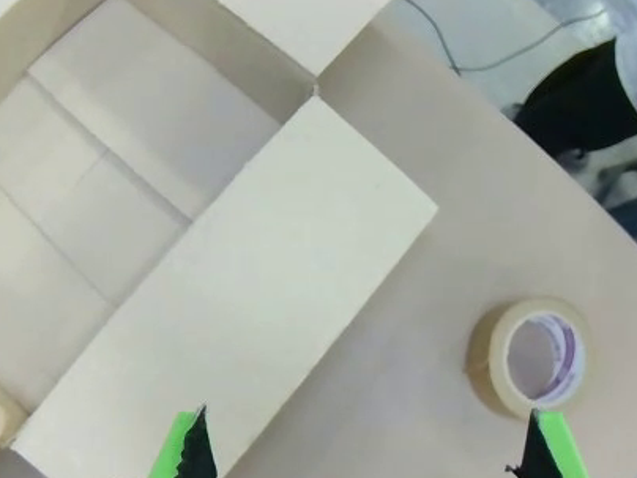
[request] The brown tape roll at column 527, row 358: how much farther than the point at column 297, row 321? Give it in inches.
[reply] about 4.4 inches
[request] The point at column 456, row 385: how much farther than the box at column 257, row 280? Give it in inches.
[reply] about 4.0 inches
[request] The point at column 445, row 92: how much farther than the point at column 38, row 13? Give it in inches.
[reply] about 4.1 inches
